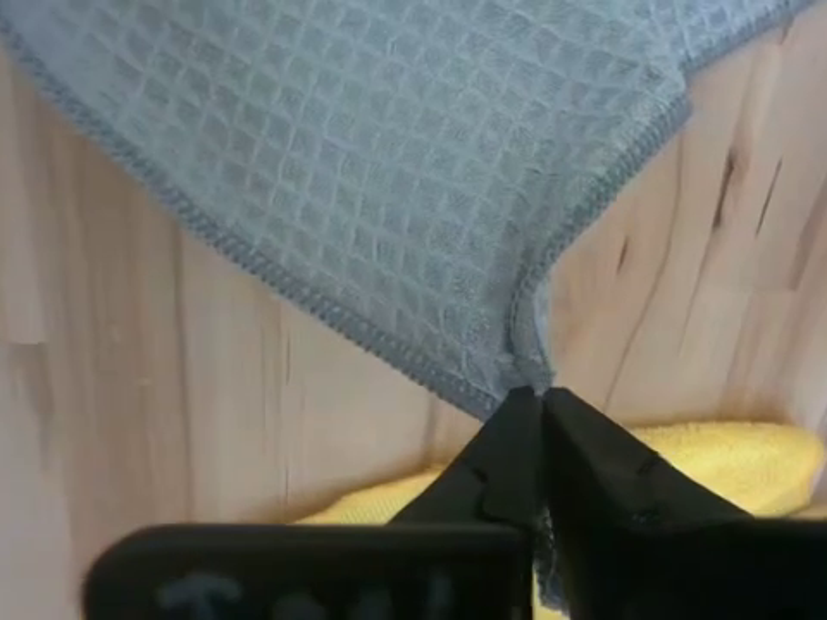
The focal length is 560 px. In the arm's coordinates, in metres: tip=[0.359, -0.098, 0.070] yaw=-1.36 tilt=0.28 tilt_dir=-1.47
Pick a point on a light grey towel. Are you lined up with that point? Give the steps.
Light grey towel: pixel (388, 143)
Spot straight below the gripper: (445, 278)
Offset right in the image: about -0.018 m
Offset up in the image: about 0.044 m
Image right, in the arm's axes = (cos(yaw), sin(yaw)) = (cos(-1.36), sin(-1.36)) = (0.209, -0.978)
Image up, in the arm's axes = (-sin(yaw), cos(yaw)) = (0.978, 0.209)
Move = offset right * image right + offset up * image up = -0.018 * (0.209, -0.978) + 0.044 * (0.978, 0.209) = (0.039, 0.027) m
New position = tip + move = (0.359, -0.098) + (0.039, 0.027) = (0.398, -0.071) m
Length of the move = sqrt(0.039^2 + 0.027^2) = 0.047 m
Lined up (within 0.02 m)? 0.047 >= 0.02, so no
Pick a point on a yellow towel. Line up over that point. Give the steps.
Yellow towel: pixel (752, 462)
Spot straight below the gripper: (445, 278)
Offset right in the image: about 0.132 m
Offset up in the image: about -0.092 m
Image right, in the arm's axes = (cos(yaw), sin(yaw)) = (cos(-1.36), sin(-1.36)) = (0.209, -0.978)
Image up, in the arm's axes = (-sin(yaw), cos(yaw)) = (0.978, 0.209)
Move = offset right * image right + offset up * image up = 0.132 * (0.209, -0.978) + (-0.092) * (0.978, 0.209) = (-0.062, -0.148) m
New position = tip + move = (0.359, -0.098) + (-0.062, -0.148) = (0.297, -0.246) m
Length of the move = sqrt((-0.062)^2 + (-0.148)^2) = 0.160 m
Lined up already (within 0.02 m)? 0.160 >= 0.02, so no
